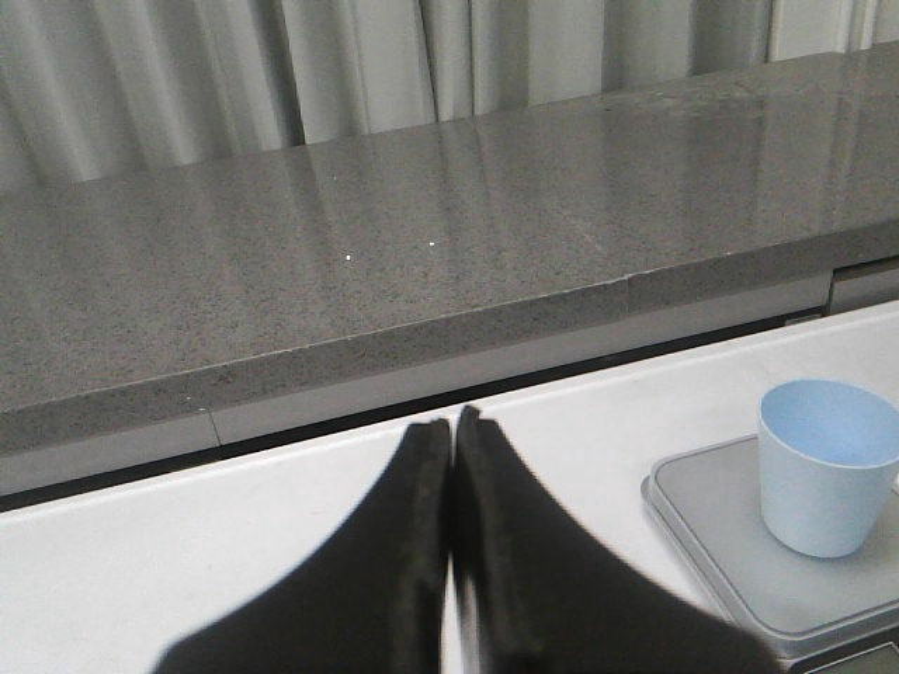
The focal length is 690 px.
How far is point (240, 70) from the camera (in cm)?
105.6
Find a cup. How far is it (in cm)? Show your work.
Location: (829, 434)
Edges: (828, 381), (828, 556)
Size in the image = 556 - 381 = 175 px
Real size ≈ 10.0 cm
Depth = focal length × real size / size in the image = 690 × 10.0 / 175 = 39.4 cm
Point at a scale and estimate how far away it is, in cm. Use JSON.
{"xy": [825, 614], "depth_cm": 37.5}
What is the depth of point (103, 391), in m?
0.539
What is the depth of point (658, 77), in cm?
123.3
